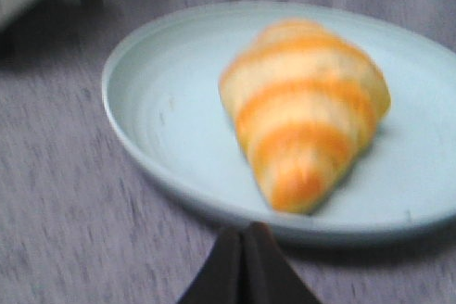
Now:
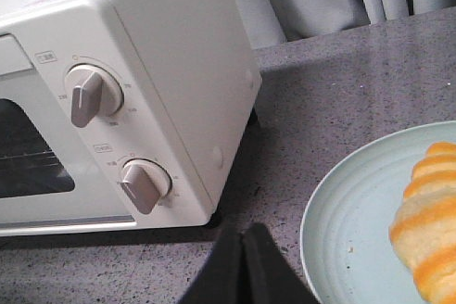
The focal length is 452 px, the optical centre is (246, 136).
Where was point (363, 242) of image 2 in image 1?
[187, 98]
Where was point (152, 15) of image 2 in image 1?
out of view
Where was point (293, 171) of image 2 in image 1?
[126, 32]
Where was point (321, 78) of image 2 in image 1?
out of view
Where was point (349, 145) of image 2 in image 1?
hidden
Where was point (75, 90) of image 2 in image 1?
out of view
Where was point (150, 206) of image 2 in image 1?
out of view
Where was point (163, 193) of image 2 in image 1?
out of view
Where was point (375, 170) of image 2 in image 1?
[221, 40]
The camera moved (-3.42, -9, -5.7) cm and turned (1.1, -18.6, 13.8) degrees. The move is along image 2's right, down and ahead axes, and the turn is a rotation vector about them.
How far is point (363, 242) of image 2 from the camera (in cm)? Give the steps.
In image 1: (187, 98)
Lens distortion: small
Without the rotation = (187, 98) rotated by (-1.1, 18.6, -13.8) degrees = (327, 104)
Parallax in y = 104 - 242 = -138 px
Pixels from centre = 104 - 136 = -32 px
Depth = (focal length * move down - pixels from centre * move ahead) / parallax = (452 * (-9) - (-32) * (-5.7)) / (-138) = (-4068 - 182.4) / (-138) = -4250.4 / (-138) = 30.8 cm
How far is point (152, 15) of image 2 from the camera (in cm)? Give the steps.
In image 1: out of view, so can't triangulate
Depth by eye ≈ 29.0 cm
